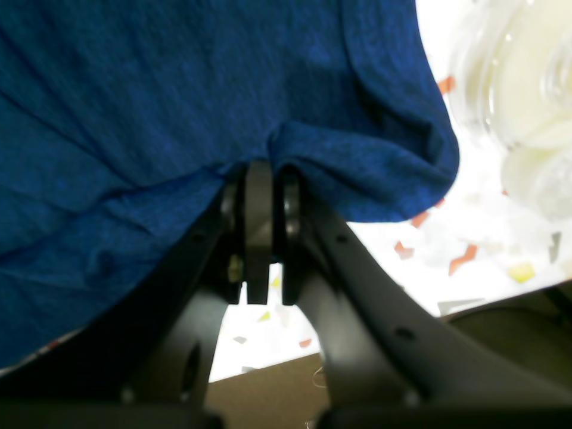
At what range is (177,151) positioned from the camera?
0.417ft

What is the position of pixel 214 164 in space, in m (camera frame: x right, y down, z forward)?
(-0.029, -0.020, 0.130)

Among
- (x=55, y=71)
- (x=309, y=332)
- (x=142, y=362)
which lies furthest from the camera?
(x=309, y=332)

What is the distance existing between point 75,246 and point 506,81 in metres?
0.189

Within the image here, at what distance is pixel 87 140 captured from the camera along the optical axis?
0.405 ft

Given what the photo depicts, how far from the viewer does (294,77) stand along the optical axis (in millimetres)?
121

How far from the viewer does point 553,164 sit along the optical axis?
0.502 feet

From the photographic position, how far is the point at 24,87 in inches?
4.50

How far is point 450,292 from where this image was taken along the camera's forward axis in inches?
7.34

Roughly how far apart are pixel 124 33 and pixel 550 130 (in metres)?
0.172

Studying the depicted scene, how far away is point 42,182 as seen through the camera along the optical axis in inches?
5.02

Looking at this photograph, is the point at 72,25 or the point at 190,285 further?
the point at 72,25

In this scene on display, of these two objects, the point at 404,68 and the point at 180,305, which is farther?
the point at 404,68

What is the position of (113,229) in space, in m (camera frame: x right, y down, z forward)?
(-0.072, 0.006, 0.133)

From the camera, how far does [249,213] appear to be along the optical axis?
0.302 feet

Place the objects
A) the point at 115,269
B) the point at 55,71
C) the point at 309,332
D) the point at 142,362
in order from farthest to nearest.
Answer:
the point at 309,332 > the point at 115,269 > the point at 55,71 > the point at 142,362

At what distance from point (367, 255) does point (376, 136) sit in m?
0.068

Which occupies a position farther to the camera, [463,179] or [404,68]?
[463,179]

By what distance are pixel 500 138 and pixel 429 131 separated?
4.1cm

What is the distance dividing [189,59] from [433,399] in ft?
0.414

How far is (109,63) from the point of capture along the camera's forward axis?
0.116 metres

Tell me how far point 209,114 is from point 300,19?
4.7cm

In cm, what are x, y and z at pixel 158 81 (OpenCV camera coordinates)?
(-4.7, -4.9, 11.9)
